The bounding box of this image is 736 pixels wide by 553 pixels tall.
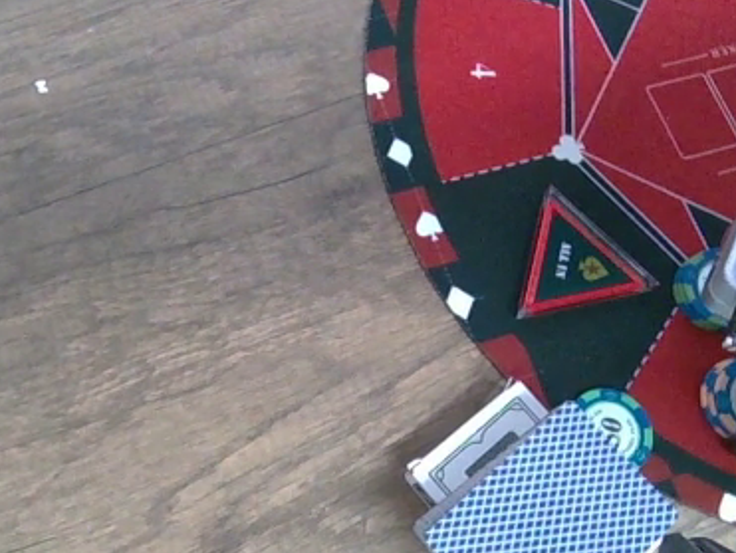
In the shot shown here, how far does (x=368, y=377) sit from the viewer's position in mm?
362

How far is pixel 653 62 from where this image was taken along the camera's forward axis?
1.456 ft

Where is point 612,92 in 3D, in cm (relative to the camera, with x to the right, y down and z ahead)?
(12.9, -9.8, 43.3)

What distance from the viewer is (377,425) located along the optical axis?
0.355 meters

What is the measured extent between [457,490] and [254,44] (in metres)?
0.254

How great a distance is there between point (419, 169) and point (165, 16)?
16.3 centimetres

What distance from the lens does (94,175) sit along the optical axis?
380 millimetres

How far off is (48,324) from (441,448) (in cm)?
18.9

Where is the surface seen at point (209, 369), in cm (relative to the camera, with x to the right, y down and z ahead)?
(-7.3, 4.3, 35.3)

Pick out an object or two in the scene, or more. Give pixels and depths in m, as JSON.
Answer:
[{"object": "triangular marker", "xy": [582, 254], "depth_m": 0.392}, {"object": "deck", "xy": [546, 528], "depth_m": 0.310}]

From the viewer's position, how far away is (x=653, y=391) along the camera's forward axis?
14.80 inches

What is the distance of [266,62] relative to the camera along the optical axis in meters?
0.417

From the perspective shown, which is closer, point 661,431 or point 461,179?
point 661,431

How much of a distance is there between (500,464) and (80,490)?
0.180m

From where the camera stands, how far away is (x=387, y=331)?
37.1cm

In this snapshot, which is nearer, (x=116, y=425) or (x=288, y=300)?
(x=116, y=425)

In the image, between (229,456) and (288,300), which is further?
(288,300)

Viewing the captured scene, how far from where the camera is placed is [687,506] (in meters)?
0.360
